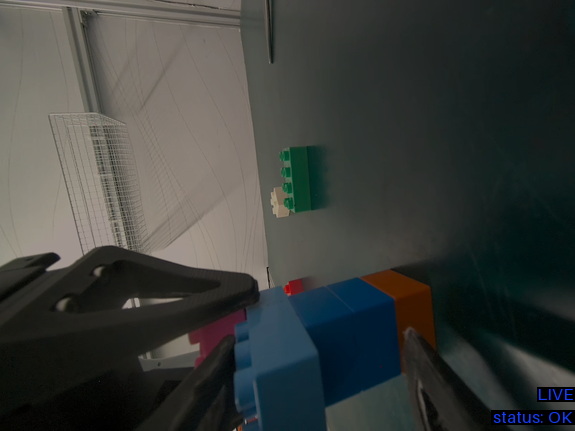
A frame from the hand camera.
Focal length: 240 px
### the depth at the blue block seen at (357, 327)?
Close to 8.9 centimeters.

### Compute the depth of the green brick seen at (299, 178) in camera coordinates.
It's about 24.9 centimeters away.

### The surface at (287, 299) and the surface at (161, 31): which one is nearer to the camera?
It looks like the surface at (287, 299) is nearer.

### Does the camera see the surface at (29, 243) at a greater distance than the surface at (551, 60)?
yes

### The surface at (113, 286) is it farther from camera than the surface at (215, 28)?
no

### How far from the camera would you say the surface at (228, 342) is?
9.7 centimeters from the camera.

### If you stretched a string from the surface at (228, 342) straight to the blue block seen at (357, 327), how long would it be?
Somewhere around 5.0 centimeters.

